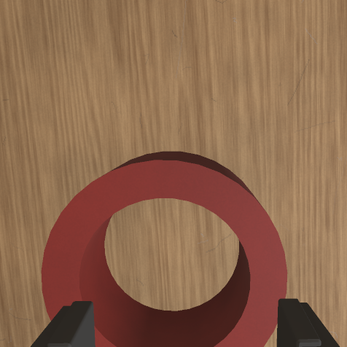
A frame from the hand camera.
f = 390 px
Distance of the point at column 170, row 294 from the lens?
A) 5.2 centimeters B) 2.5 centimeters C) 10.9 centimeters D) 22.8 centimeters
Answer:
D
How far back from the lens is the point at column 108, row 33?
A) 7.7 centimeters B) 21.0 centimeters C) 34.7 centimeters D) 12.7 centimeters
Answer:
B
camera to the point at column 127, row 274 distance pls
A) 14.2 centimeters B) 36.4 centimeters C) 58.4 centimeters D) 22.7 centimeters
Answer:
D
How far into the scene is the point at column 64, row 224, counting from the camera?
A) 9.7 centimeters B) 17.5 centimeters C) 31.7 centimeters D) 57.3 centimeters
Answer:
B
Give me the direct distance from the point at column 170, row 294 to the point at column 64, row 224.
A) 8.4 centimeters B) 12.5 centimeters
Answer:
A
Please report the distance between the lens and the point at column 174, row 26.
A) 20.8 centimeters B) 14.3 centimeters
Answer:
A
